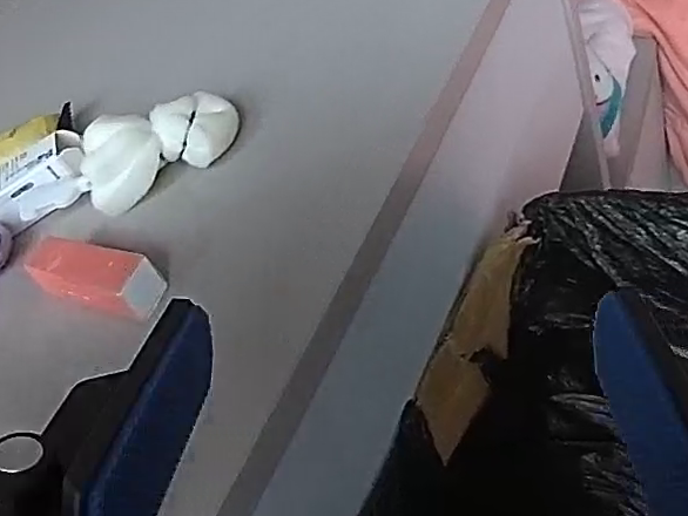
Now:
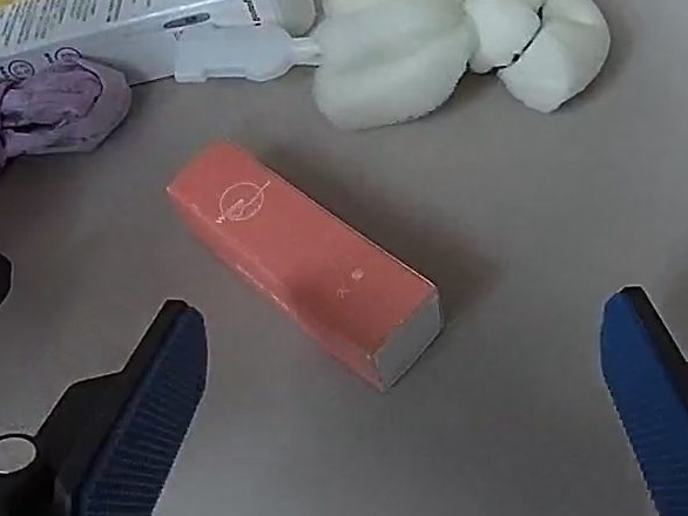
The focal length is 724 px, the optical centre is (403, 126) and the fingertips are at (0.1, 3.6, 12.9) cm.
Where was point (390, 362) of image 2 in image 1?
[143, 304]
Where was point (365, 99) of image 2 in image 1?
[111, 195]
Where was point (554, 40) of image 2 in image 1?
[198, 127]
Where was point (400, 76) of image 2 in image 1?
[124, 177]
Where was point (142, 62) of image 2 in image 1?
[7, 217]
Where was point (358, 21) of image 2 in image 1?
[94, 157]
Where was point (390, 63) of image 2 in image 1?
[118, 173]
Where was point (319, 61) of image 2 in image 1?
[90, 185]
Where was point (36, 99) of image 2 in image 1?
out of view
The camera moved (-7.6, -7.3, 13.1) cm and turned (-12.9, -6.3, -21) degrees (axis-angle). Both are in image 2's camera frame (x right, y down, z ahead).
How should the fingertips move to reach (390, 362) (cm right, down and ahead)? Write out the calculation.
In image 1: (143, 304)
Lens distortion: noticeable, but triangulation still works here
Corrected for the turn = (143, 304) rotated by (12.9, 6.3, 21) degrees = (217, 53)
Parallax in y = 53 - 362 = -309 px
Pixels from centre = 53 - 126 = -73 px
Depth = (focal length × move down - pixels from centre × move ahead) / parallax = (724 × (-7.3) - (-73) × 13.1) / (-309) = (-5285.2 - (-956.3)) / (-309) = -4328.9 / (-309) = 14.0 cm
Right of the camera ≈ -0.3 cm
Down from the camera ≈ 4.8 cm
From the fingertips = (right, down, depth) - fingertips = (-0.3, 4.8, 14.0) - (0.1, 3.6, 12.9) = (-0.4, 1.2, 1.1) cm
If I closed now, would that point be between the fingertips? maybe
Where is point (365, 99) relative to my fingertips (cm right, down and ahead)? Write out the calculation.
In image 1: (111, 195)
Lens distortion: noticeable, but triangulation still works here
Corrected for the turn = (111, 195) rotated by (12.9, 6.3, 21) degrees = (218, -58)
Parallax in y = -58 - 99 = -157 px
Pixels from centre = -58 - 126 = -184 px
Depth = (focal length × move down - pixels from centre × move ahead) / parallax = (724 × (-7.3) - (-184) × 13.1) / (-157) = (-5285.2 - (-2410.4)) / (-157) = -2874.8 / (-157) = 18.3 cm
Right of the camera = (x - centre x) × depth / focal length = (365 - 403) × 18.3 / 724 = -1.0 cm
Down from the camera = (y - centre y) × depth / focal length = (99 - 126) × 18.3 / 724 = -0.7 cm
From the fingertips = (right, down, depth) - fingertips = (-1.0, -0.7, 18.3) - (0.1, 3.6, 12.9) = (-1.1, -4.3, 5.4) cm
If I closed now, would that point be between the fingertips? no
